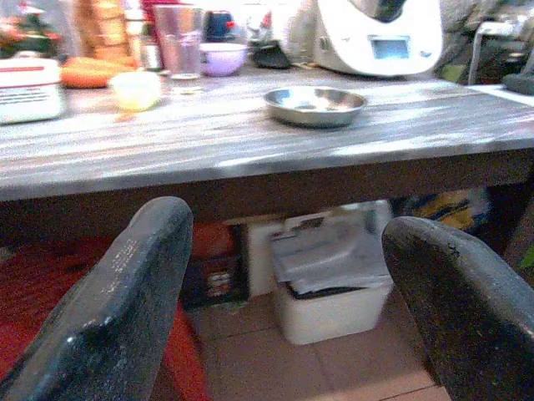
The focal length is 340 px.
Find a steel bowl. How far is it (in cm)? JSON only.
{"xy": [319, 102], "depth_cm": 56.4}
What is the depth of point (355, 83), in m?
0.777
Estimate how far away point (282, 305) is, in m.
0.941
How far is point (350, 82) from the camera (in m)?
0.785
